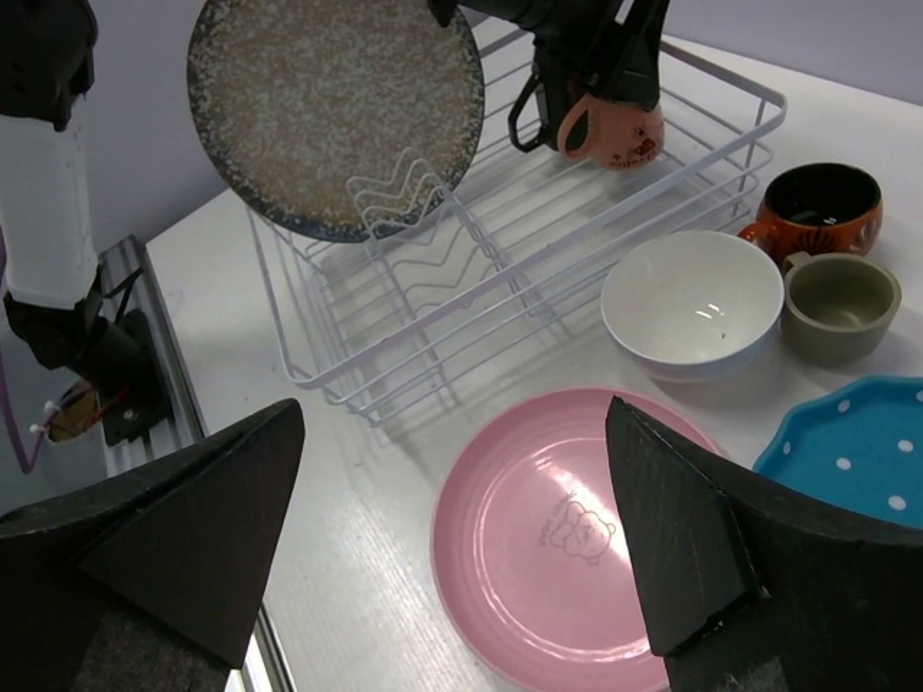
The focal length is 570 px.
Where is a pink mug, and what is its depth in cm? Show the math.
Position in the image: (623, 140)
Edges: (562, 126), (662, 140)
Span in the image = √((662 - 562)² + (140 - 126)²) = 101 px
Actual span ≈ 9.1 cm
Distance from the camera = focal length · actual span / span in the image = 570 · 9.1 / 101 = 51.4 cm
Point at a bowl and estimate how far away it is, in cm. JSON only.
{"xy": [694, 299], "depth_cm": 42.2}
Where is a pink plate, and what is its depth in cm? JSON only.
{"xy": [530, 554], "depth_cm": 37.4}
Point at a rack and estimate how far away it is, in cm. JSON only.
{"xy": [492, 253], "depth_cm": 56.3}
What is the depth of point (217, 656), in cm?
10.1
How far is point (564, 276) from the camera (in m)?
0.518
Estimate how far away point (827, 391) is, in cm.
37.9
